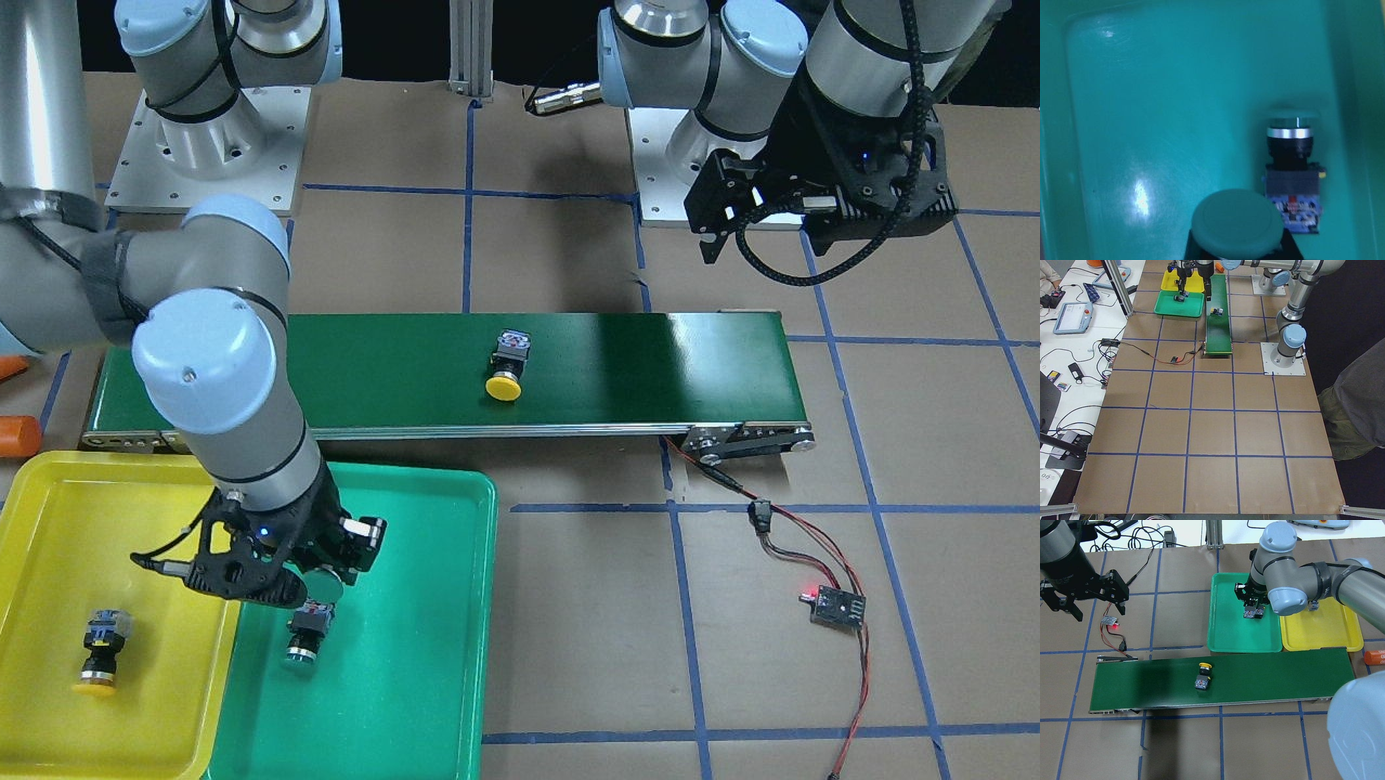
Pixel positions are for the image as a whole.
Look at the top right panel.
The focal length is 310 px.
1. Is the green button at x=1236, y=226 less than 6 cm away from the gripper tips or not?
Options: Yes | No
Yes
